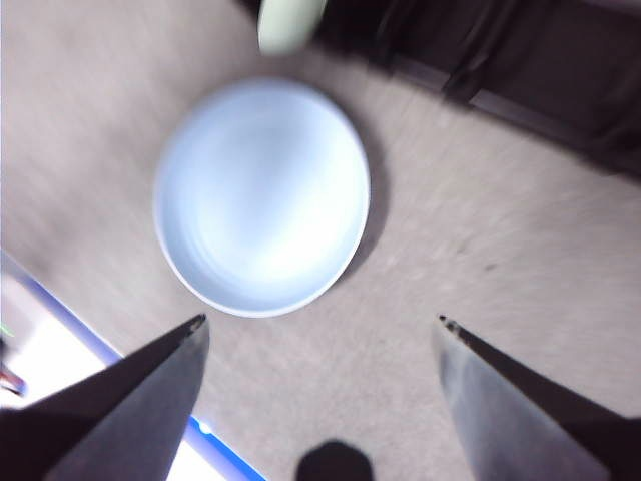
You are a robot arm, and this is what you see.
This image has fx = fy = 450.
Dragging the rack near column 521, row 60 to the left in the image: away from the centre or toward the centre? Toward the centre.
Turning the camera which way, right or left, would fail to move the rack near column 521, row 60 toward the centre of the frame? Left.
